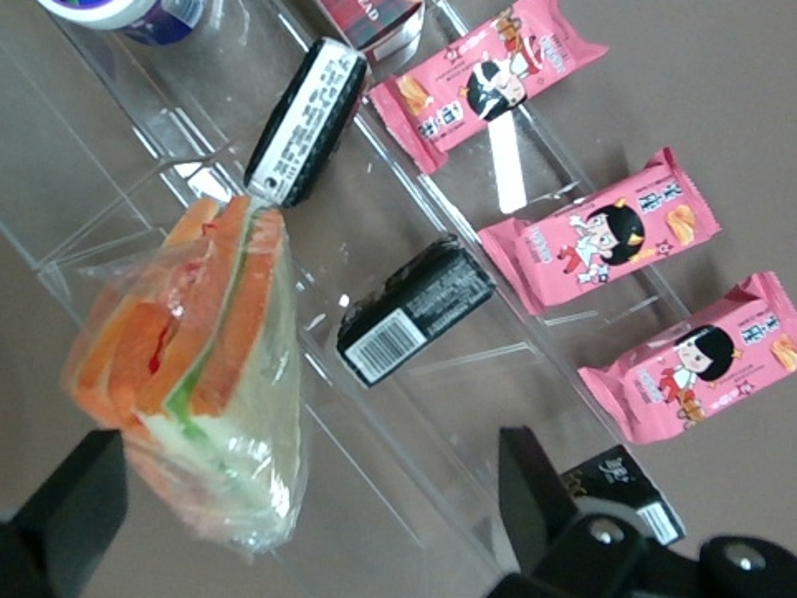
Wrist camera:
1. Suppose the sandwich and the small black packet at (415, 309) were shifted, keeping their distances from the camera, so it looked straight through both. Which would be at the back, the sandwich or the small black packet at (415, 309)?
the small black packet
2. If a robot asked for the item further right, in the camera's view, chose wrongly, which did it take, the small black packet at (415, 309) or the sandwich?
the sandwich
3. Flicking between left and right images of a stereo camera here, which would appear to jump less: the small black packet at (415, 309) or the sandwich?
the small black packet
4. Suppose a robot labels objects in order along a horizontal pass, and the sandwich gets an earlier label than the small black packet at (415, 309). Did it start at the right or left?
left
